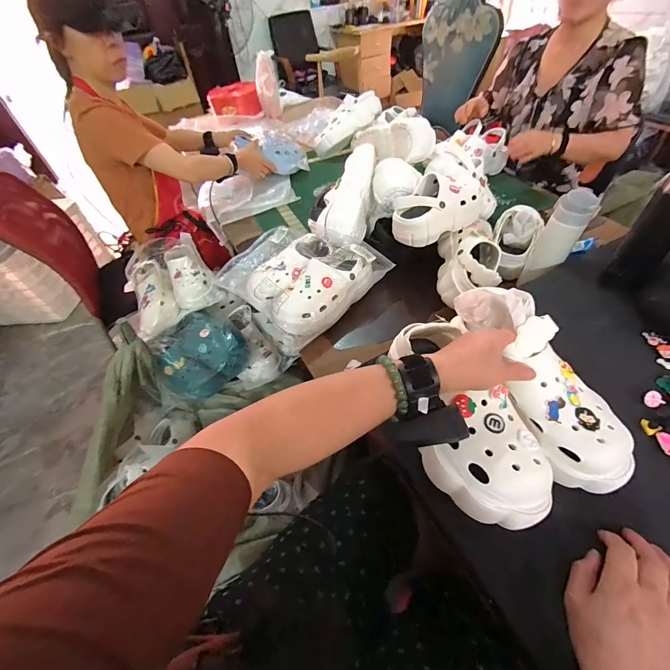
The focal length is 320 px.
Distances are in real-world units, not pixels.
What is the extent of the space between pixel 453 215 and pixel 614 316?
360 mm

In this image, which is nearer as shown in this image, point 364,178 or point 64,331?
point 364,178

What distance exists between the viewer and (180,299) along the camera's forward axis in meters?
0.90

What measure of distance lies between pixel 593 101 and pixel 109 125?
139.1 cm

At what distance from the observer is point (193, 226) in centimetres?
115.9

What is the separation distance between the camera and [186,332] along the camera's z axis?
0.87 m

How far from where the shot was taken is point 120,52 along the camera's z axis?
0.86 m

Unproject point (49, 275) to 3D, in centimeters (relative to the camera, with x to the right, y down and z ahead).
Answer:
(-141.8, -29.7, 159.6)

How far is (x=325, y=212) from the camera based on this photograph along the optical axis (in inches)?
29.75

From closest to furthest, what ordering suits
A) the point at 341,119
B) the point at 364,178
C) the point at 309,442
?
the point at 309,442 < the point at 364,178 < the point at 341,119

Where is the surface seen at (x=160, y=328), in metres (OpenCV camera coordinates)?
(-0.488, -0.018, 0.898)

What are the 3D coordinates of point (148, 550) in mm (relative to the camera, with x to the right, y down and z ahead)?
(-116, 134, 200)

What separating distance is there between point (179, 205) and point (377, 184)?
726 mm

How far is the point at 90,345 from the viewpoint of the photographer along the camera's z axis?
168.1 centimetres

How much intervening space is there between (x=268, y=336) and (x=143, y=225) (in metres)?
0.59

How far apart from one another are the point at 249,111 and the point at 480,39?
1.14 meters

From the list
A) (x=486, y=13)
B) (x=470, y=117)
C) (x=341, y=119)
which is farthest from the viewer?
(x=486, y=13)

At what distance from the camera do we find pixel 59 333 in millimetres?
1686

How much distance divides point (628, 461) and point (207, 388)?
83.4 cm

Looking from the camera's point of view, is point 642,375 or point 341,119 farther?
point 341,119

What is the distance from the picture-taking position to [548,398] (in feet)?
1.24

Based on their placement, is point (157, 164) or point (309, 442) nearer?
point (309, 442)

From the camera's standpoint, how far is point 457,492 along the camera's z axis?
0.35m
